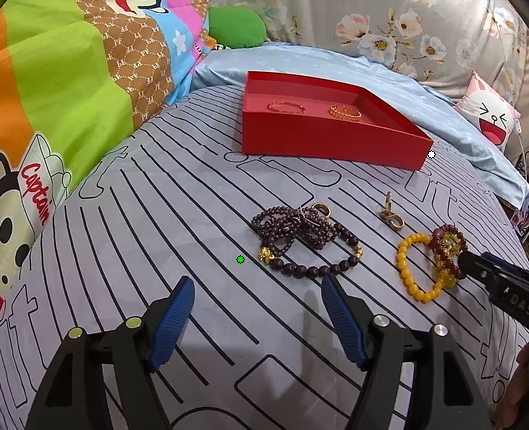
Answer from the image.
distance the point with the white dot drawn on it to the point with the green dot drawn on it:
38.0 centimeters.
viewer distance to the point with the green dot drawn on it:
14.6 centimeters.
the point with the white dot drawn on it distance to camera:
30.3 centimeters.
